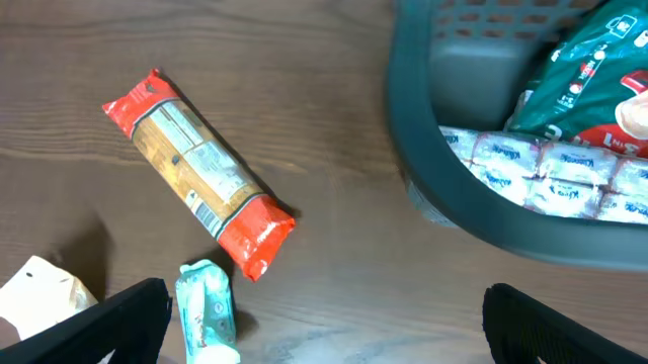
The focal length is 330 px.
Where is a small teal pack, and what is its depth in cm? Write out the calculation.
Location: (208, 319)
Endpoints: (180, 317), (233, 309)
Apparent size = √((233 − 180)² + (317 − 309)²) = 54 px
Actual size ≈ 5.6 cm
Distance = focal length × actual size ÷ apparent size = 330 × 5.6 ÷ 54 = 34.2 cm
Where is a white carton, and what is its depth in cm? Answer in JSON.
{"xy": [36, 293], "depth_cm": 36.8}
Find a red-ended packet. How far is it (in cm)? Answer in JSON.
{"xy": [197, 173], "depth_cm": 39.1}
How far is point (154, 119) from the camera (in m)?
0.41
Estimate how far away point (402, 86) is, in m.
0.14
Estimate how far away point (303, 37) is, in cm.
46.8
